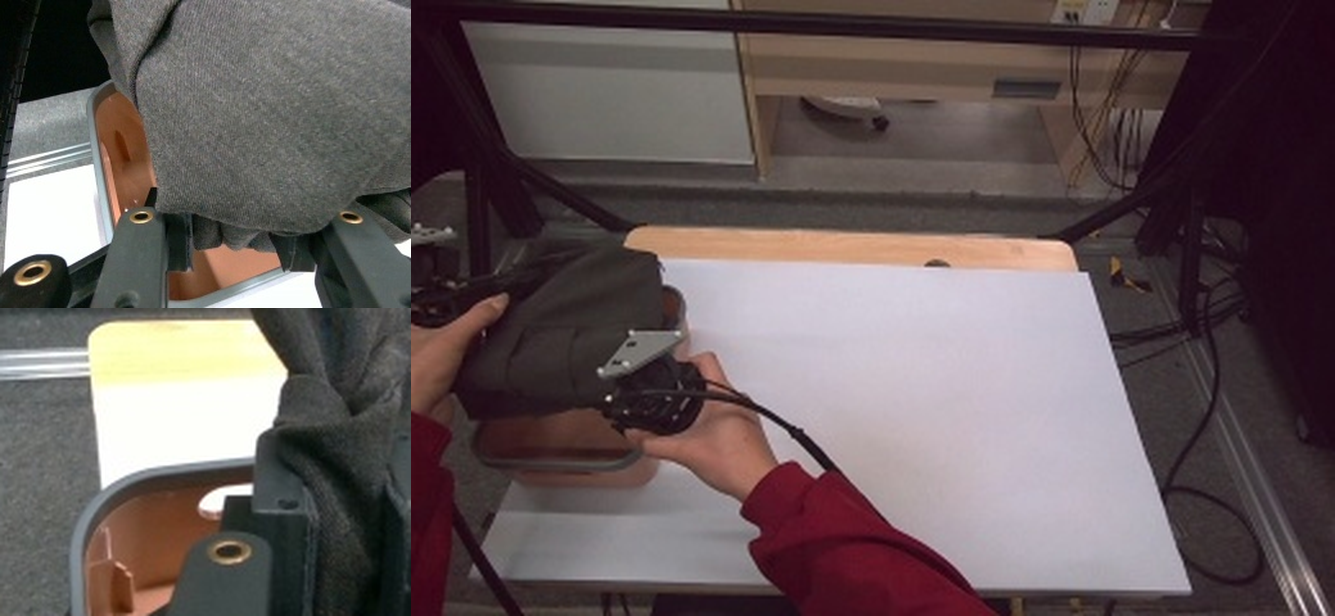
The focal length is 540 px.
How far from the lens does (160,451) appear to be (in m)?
0.346

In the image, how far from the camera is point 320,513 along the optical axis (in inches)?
3.46

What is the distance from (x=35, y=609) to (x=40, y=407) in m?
0.449

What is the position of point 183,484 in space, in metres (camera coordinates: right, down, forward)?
(-0.009, 0.009, 0.232)

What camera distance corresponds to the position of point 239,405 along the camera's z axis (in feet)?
1.243

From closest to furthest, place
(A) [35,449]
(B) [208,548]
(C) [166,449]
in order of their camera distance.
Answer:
(B) [208,548] < (C) [166,449] < (A) [35,449]

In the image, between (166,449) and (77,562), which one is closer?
(77,562)

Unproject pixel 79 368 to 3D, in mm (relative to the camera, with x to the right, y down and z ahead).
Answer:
(-283, -216, 1268)

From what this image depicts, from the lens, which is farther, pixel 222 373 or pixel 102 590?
pixel 222 373

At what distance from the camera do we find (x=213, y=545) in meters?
0.074

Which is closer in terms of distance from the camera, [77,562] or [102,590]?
[77,562]

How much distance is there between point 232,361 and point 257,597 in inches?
15.19

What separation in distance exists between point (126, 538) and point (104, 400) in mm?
150

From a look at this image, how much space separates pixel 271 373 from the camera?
430 millimetres

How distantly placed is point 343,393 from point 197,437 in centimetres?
24.7

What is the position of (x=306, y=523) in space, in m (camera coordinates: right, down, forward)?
(0.015, 0.009, 0.078)

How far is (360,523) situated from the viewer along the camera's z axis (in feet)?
0.288

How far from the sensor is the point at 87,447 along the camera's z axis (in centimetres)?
113.5

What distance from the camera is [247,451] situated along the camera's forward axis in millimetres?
352

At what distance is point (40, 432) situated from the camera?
114.7cm

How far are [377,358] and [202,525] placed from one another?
154 millimetres

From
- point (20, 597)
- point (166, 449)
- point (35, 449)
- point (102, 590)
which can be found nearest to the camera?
point (102, 590)

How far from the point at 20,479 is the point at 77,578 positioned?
929 mm
